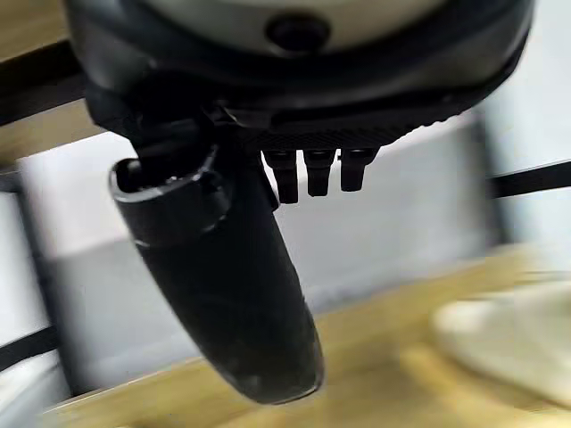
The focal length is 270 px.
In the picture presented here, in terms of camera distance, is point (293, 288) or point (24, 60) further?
point (24, 60)

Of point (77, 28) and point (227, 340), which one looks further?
point (227, 340)

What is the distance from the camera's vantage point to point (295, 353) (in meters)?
0.09

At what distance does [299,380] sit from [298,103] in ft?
0.28

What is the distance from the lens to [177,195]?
0.168ft

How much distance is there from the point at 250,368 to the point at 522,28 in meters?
0.11

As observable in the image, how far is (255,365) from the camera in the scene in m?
0.08

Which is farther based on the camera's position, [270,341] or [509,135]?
[509,135]

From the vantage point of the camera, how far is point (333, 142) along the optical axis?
0.234 feet

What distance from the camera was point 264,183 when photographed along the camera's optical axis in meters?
0.07

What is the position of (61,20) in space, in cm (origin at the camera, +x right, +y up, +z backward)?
(-13.3, 12.0, -16.1)

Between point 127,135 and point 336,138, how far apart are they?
4.8 centimetres

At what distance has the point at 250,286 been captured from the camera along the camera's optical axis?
6.6 centimetres

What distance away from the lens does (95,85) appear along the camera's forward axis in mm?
54

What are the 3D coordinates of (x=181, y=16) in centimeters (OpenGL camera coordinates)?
(-1.6, 3.2, -4.2)

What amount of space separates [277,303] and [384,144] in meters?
0.05

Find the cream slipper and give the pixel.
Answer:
[505,334]

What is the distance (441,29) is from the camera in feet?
0.13
